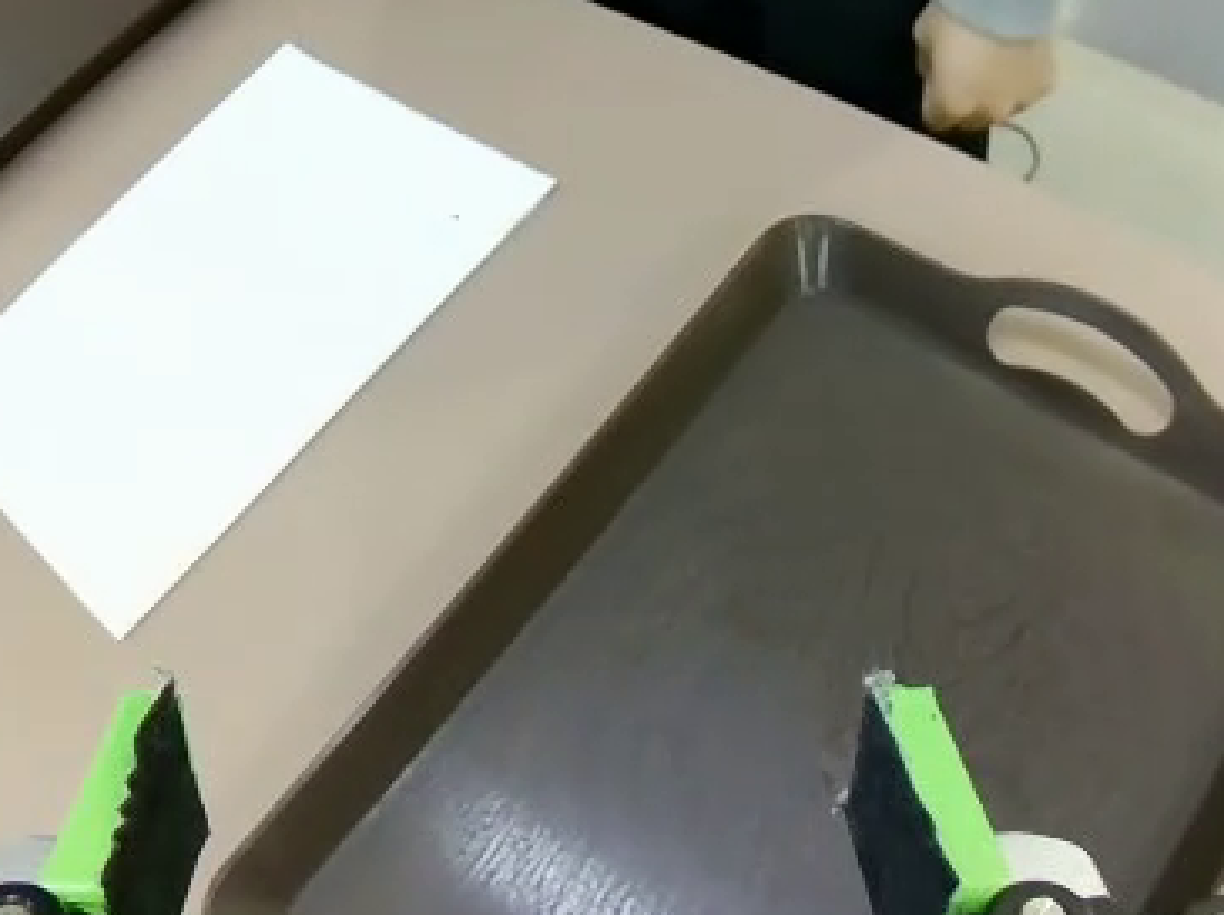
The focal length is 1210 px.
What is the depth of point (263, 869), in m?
0.405
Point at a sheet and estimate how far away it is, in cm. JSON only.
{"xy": [239, 320], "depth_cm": 58.2}
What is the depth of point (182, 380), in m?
0.569
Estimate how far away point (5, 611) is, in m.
0.517
